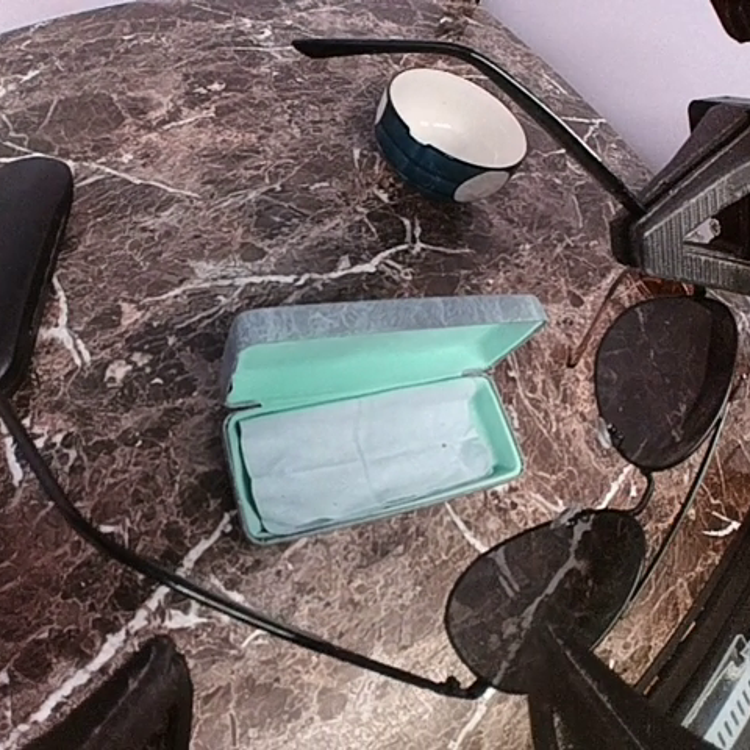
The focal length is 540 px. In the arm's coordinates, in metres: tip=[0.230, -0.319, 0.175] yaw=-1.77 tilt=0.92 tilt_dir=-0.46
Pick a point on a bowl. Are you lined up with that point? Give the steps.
Bowl: at (449, 136)
Where the gripper would land if lowered vertically: (248, 637)
Offset right in the picture ≈ 0.109 m
Offset up in the picture ≈ 0.317 m
Picture right, in the arm's axes = (cos(yaw), sin(yaw)) = (cos(-1.77), sin(-1.77)) = (-0.198, -0.980)
Picture up, in the arm's axes = (-sin(yaw), cos(yaw)) = (0.980, -0.198)
Move = offset right · picture right + offset up · picture up = 0.109 · (-0.198, -0.980) + 0.317 · (0.980, -0.198) = (0.289, -0.170) m
New position = tip + move = (0.230, -0.319) + (0.289, -0.170) = (0.519, -0.489) m
Length of the move = √(0.289² + (-0.170)²) = 0.335 m
Lined up (within 0.02 m)? 0.335 ≥ 0.02, so no
